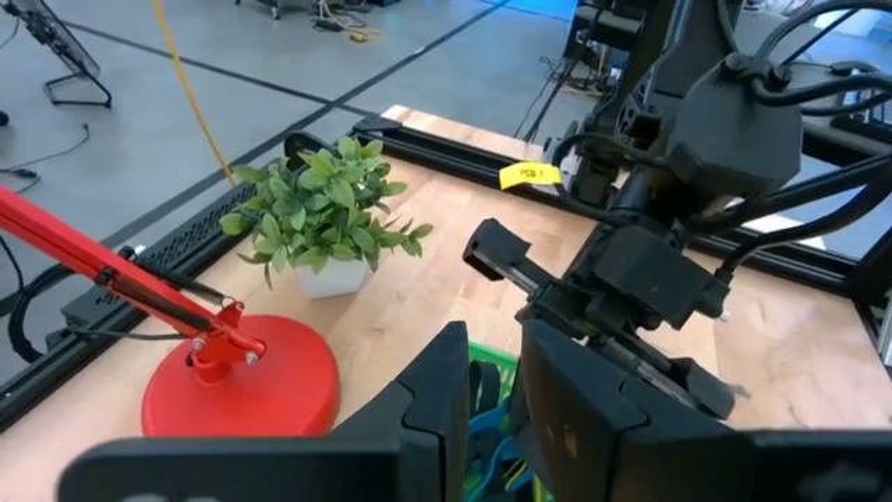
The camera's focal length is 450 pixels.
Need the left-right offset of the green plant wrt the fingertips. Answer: 12.7 cm to the left, roughly.
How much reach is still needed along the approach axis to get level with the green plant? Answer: The green plant: 26.8 cm.
